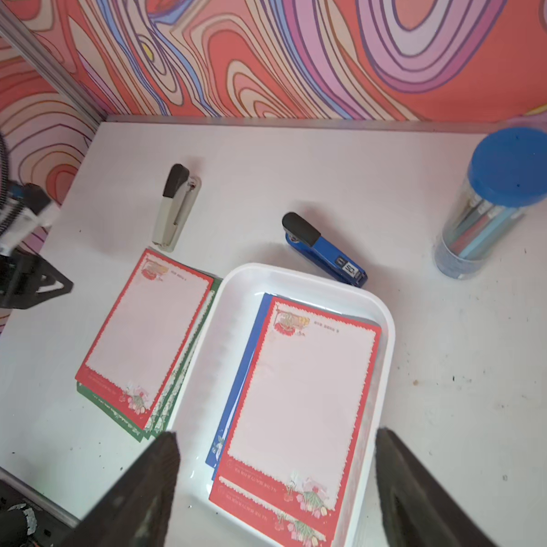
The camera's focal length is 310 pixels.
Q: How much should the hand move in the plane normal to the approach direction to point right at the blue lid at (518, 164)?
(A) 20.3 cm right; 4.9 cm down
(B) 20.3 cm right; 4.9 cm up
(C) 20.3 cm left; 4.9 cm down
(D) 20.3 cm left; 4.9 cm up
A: B
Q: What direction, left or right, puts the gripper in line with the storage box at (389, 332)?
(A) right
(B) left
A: A
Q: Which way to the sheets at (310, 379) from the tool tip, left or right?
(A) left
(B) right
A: B
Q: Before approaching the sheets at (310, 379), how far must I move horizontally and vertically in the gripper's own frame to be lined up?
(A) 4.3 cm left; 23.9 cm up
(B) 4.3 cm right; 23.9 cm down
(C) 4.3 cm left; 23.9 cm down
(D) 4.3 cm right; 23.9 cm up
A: B
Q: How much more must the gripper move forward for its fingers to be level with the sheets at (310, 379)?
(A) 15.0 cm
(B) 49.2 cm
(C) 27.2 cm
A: C
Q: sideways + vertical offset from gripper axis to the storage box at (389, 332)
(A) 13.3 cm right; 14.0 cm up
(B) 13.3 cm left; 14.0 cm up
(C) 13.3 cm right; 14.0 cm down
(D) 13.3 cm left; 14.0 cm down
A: C
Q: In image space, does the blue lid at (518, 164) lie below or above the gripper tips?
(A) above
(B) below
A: A
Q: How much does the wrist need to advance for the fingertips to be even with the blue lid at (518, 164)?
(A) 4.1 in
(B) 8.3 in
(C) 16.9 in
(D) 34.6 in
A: B
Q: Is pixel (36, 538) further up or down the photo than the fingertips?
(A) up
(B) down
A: B
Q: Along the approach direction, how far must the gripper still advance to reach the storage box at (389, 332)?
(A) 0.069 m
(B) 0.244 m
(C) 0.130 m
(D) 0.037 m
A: B
